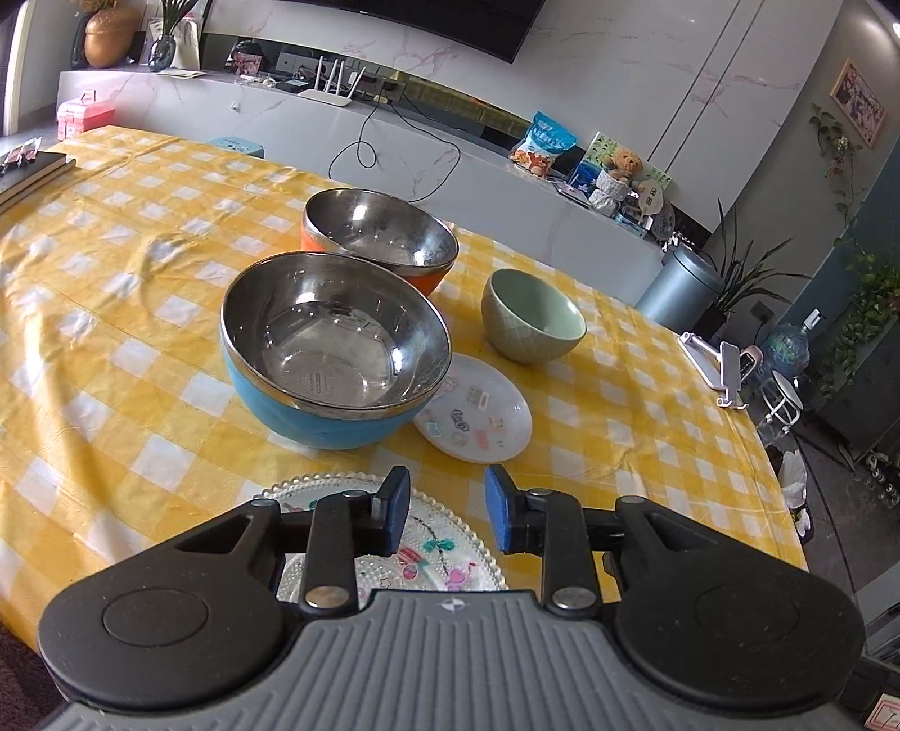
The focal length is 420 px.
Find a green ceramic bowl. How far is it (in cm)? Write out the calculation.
Position in the image: (520, 326)
Opposite edges: (484, 289), (570, 350)
Span in the image = √((570 − 484)² + (350 − 289)²) = 105 px
True span ≈ 8.2 cm
Depth = focal length × true span / span in the image = 420 × 8.2 / 105 = 32.8 cm
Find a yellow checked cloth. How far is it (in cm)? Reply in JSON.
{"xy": [129, 440], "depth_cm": 17.3}
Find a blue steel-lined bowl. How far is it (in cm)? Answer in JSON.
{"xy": [336, 351], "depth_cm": 22.6}
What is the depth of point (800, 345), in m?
1.61
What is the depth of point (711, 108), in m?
1.20
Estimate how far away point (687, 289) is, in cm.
129.9
